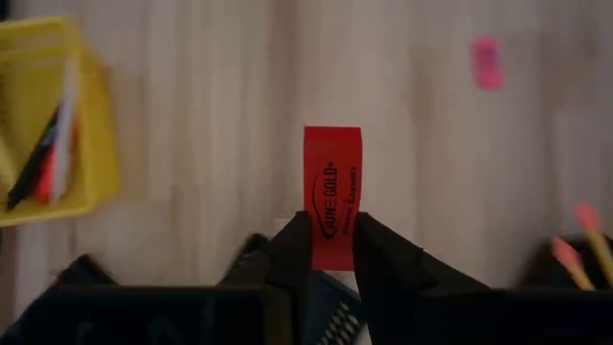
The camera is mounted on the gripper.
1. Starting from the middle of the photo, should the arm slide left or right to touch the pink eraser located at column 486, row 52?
right
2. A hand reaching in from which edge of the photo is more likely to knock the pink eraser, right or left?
right
